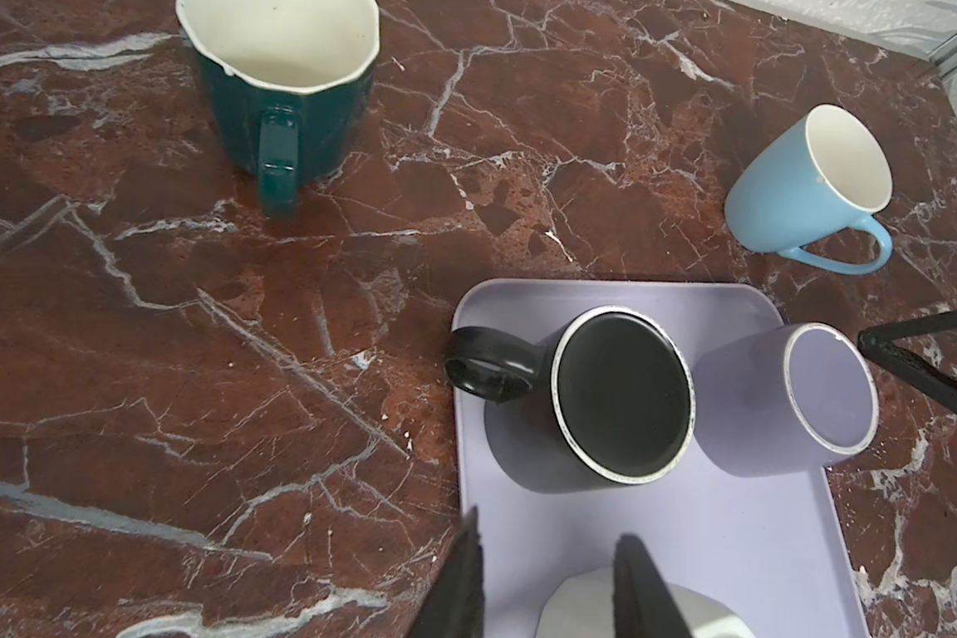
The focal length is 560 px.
1. Distance from the jaw tips to the teal handle at <277, 125> along the approach axis? Report lengths in centimetres. Answer in JSON.
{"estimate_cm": 18.2}
2. Is the light blue mug right of the gripper or left of it? Answer in JSON.
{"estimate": "right"}
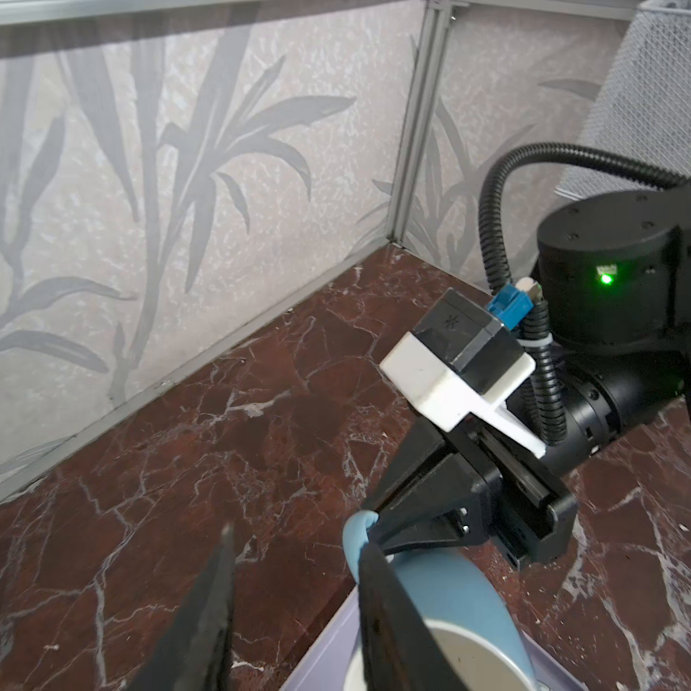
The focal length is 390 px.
3. Distance from the jaw tips to the light blue mug along the approach axis? Report lengths in centimetres. Answer in JSON.
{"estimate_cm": 4.1}
4. Is the light blue mug right of the gripper or left of it? Answer in JSON.
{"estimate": "right"}
